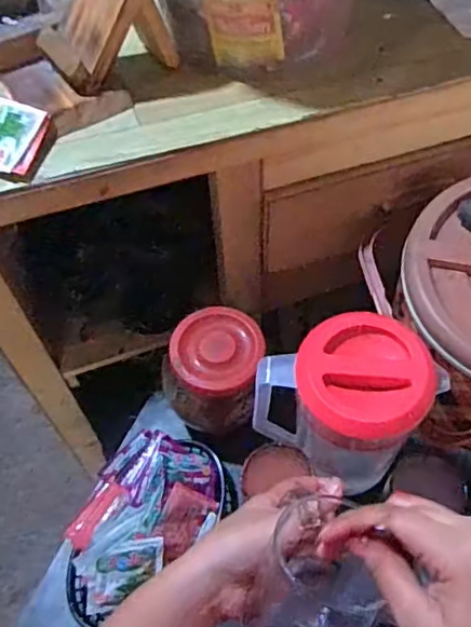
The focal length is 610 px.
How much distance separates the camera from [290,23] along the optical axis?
61.7 centimetres

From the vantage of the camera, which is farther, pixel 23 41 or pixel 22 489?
pixel 22 489

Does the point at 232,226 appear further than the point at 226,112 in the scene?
Yes

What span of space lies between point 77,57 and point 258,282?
1.126 ft

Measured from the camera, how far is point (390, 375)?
545 millimetres

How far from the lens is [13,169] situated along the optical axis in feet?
1.94

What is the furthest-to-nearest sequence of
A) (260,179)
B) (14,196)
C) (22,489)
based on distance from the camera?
1. (22,489)
2. (260,179)
3. (14,196)

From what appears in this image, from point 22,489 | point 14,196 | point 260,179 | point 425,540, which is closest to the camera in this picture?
point 425,540

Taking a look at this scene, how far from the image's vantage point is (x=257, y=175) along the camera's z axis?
678 mm

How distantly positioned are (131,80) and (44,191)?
18.0 centimetres

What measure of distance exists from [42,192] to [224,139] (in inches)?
7.16

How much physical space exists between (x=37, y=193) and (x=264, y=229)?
0.869ft

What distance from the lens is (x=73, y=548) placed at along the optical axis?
0.67m

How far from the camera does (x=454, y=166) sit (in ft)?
2.53

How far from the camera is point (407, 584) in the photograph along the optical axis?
30.2 cm

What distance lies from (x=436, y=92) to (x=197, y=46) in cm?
27.2

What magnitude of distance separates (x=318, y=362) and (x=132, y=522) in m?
0.28

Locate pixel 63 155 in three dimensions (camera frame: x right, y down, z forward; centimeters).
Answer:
(-16.1, -14.9, 61.1)

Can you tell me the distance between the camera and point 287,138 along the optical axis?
2.121 feet

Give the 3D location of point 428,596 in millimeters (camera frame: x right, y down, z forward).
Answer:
(97, 142, 297)

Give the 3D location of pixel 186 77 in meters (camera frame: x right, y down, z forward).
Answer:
(-0.052, -0.268, 0.716)

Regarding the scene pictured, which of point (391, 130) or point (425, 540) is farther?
point (391, 130)

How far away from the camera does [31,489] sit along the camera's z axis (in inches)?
59.59
